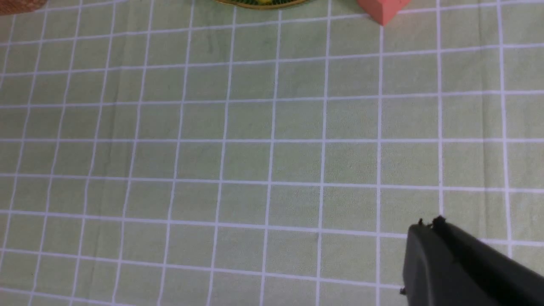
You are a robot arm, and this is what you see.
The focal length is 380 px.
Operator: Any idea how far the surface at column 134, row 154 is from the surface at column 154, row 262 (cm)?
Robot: Approximately 10.8 centimeters.
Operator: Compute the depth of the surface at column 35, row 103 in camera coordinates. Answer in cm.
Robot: Approximately 43.2 centimeters.
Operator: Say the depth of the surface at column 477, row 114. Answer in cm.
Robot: Approximately 31.0 centimeters.
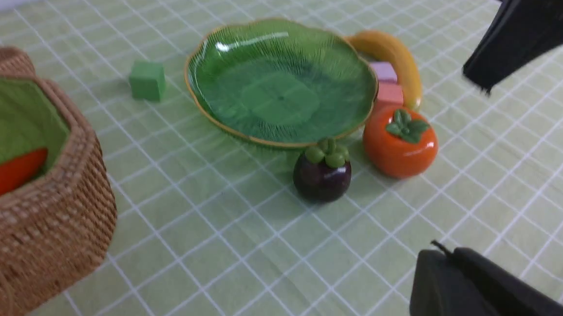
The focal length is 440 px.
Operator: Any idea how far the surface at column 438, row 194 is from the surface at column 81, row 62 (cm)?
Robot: Approximately 49.3 centimeters.
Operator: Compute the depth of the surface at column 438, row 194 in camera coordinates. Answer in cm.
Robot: Approximately 50.8 centimeters.
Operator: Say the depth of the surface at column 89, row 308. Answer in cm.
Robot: Approximately 38.5 centimeters.
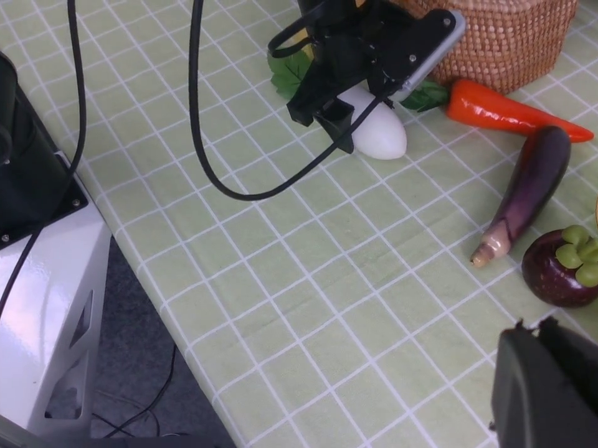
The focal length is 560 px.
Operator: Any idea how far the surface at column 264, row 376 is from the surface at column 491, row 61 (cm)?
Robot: Approximately 36.7 centimeters.
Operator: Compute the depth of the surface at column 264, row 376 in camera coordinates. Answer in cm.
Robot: Approximately 45.2 centimeters.
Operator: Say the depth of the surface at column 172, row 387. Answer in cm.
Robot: Approximately 125.0 centimeters.
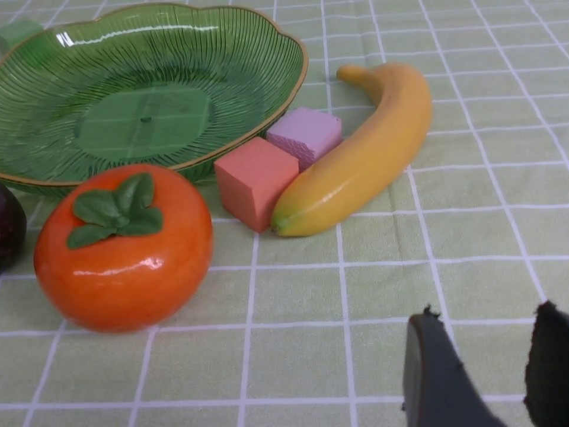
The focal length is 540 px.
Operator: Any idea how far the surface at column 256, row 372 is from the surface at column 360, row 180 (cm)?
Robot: Approximately 12.0 centimeters.
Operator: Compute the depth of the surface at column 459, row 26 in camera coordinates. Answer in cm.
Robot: Approximately 47.8 centimeters.
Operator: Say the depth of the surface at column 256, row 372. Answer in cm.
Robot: Approximately 24.2 centimeters.
